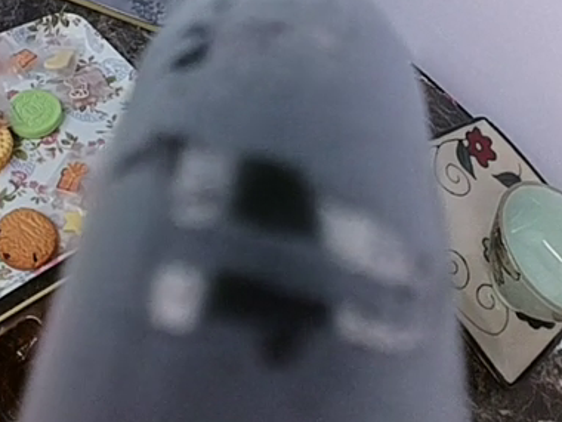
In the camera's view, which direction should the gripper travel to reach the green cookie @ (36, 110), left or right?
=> left
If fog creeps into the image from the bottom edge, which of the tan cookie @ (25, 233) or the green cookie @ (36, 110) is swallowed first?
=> the tan cookie
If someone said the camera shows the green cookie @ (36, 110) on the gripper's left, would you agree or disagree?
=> agree
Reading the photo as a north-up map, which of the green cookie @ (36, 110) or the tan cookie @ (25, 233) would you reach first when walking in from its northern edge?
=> the green cookie
